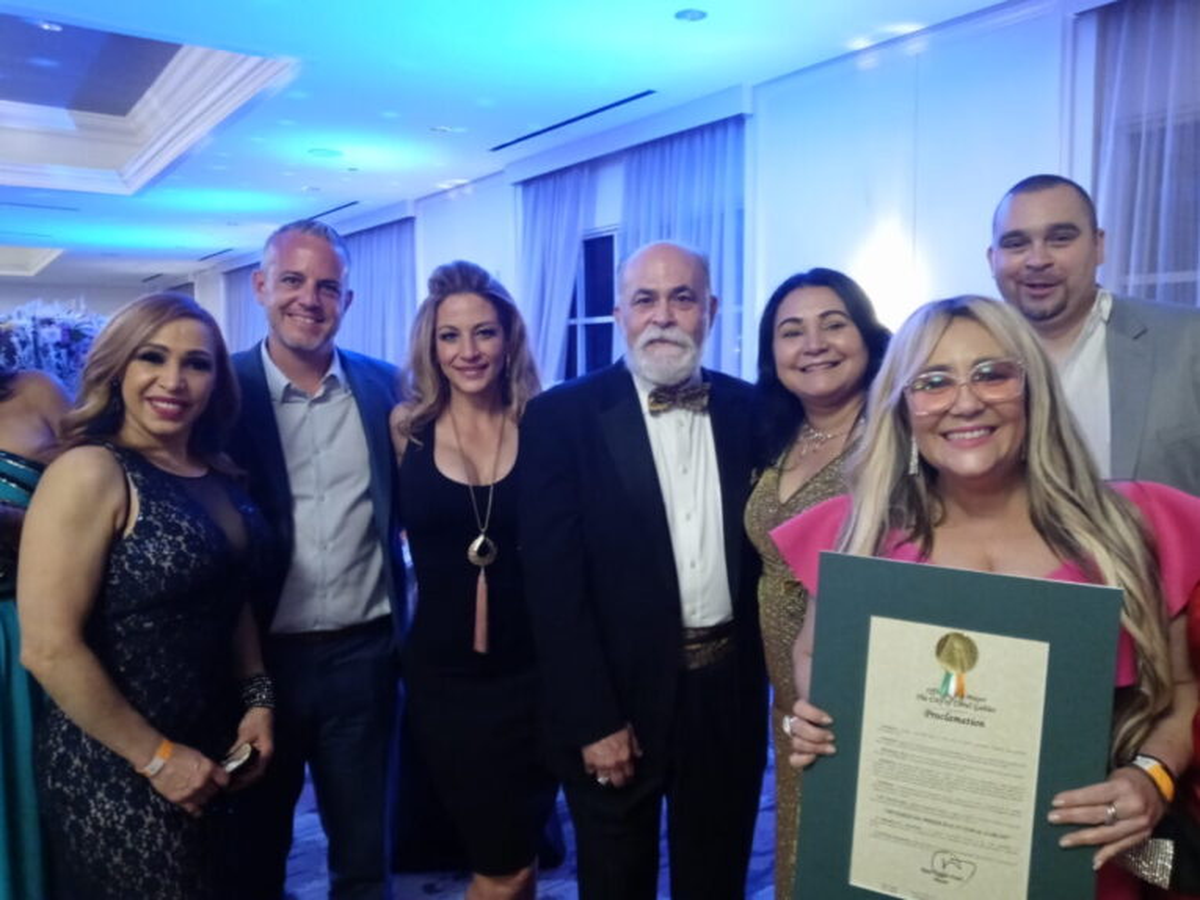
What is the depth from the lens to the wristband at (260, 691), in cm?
153.0
